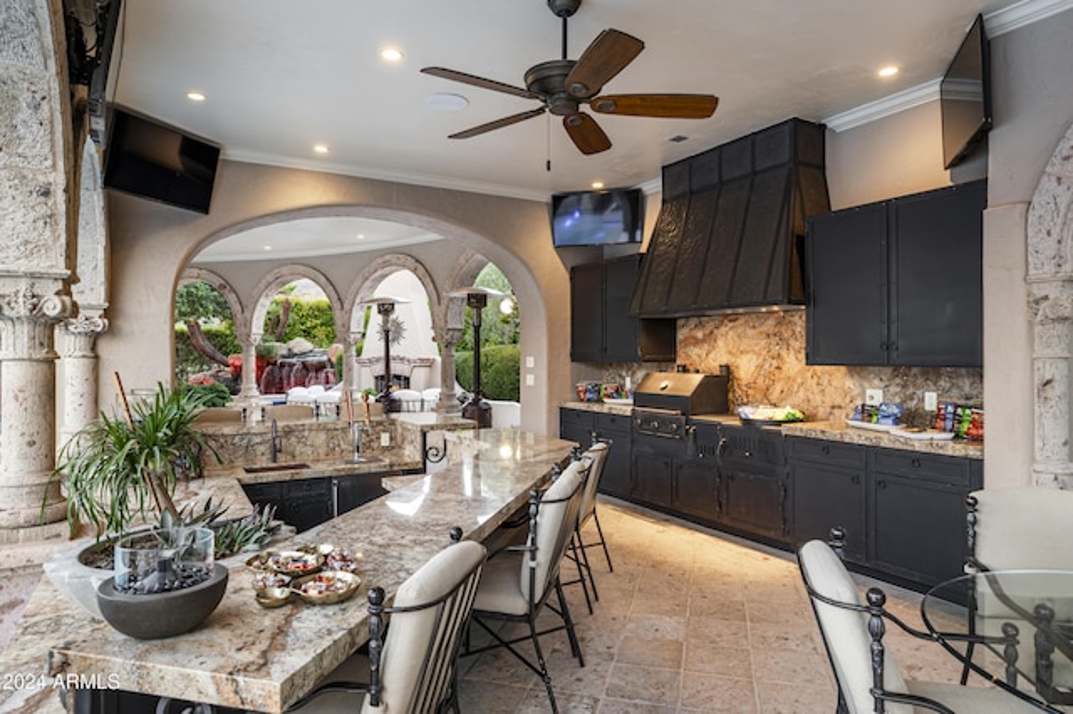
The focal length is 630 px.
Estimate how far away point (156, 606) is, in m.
1.380
